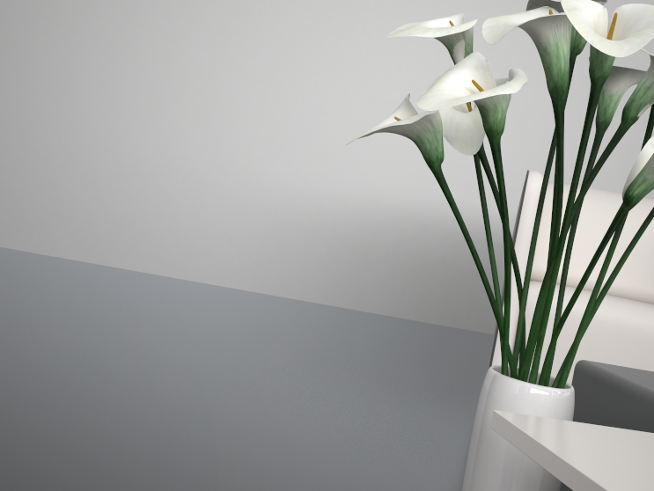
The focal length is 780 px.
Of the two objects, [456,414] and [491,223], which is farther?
[491,223]

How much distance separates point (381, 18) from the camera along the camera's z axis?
3.69 m

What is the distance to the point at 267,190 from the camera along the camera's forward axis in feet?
12.0

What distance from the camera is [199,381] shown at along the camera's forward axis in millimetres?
1875

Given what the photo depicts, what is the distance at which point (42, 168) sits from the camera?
3.49 metres

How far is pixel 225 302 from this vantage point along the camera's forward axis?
320cm

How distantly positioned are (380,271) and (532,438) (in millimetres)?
3174

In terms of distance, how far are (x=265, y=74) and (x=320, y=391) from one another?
2.01 metres

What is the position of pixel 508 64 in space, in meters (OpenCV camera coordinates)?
(0.92, -0.91, 3.83)

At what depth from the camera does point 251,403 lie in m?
1.77

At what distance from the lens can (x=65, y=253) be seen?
354 cm

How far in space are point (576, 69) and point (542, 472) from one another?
338 cm

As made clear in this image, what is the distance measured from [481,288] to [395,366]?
4.81ft

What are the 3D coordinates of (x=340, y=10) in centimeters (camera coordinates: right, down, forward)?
(6, -113, 366)

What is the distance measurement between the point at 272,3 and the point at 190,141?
0.76 meters

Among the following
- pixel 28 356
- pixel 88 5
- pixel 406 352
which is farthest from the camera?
pixel 88 5

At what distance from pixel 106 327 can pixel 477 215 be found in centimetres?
215

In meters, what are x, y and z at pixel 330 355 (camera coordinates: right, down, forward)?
(0.01, 0.35, 2.53)

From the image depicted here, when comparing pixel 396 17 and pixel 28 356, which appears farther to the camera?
pixel 396 17

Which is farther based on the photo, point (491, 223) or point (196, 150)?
point (491, 223)

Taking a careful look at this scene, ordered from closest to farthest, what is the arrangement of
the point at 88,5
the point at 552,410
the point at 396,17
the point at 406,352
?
the point at 552,410 → the point at 406,352 → the point at 88,5 → the point at 396,17

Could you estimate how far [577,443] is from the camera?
640 mm

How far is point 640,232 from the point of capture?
2.89ft
